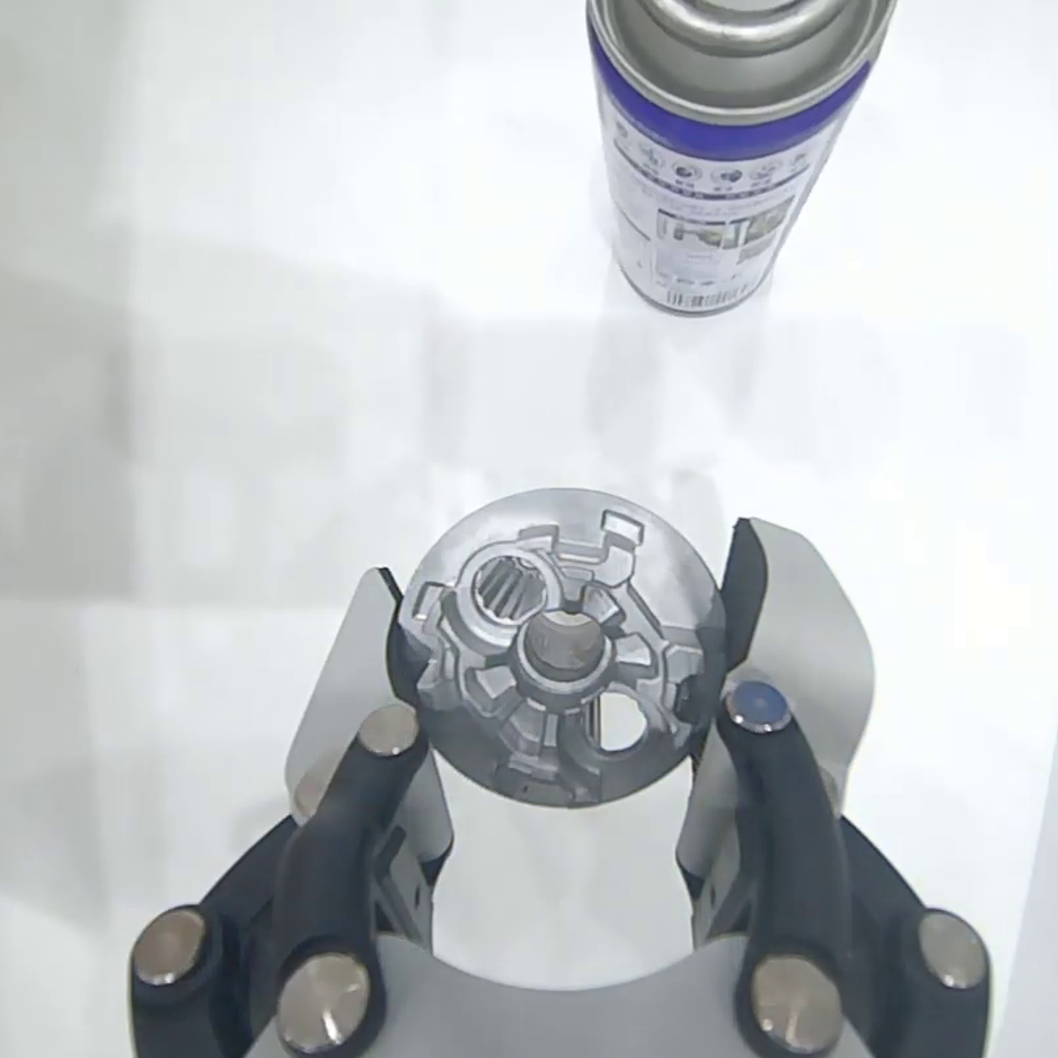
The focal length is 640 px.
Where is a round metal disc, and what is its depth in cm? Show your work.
Pixel: (559, 607)
Endpoints: (561, 488), (561, 805)
Span in the image = 805 − 488 = 317 px
True span ≈ 5.2 cm
Depth = focal length × true span / span in the image = 640 × 5.2 / 317 = 10.5 cm
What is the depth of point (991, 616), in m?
0.179
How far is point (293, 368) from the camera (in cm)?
19.2
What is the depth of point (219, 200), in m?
0.189
